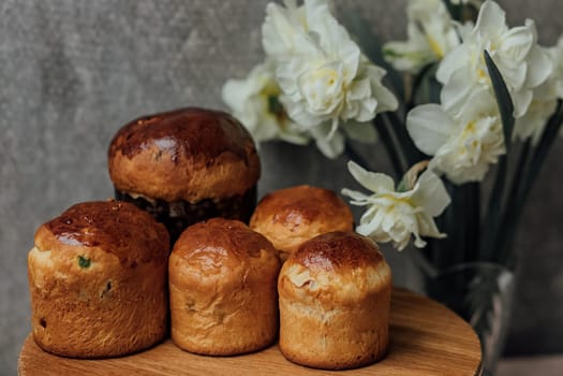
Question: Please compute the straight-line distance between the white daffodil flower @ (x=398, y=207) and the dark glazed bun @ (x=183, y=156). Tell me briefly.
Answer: Straight line: 6.3 inches.

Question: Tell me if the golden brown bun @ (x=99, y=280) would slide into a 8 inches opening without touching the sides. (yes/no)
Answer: yes

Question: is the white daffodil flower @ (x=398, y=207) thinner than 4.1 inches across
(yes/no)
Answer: yes

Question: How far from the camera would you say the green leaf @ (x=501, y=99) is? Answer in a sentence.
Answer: It's roughly 32.8 inches from the lens.

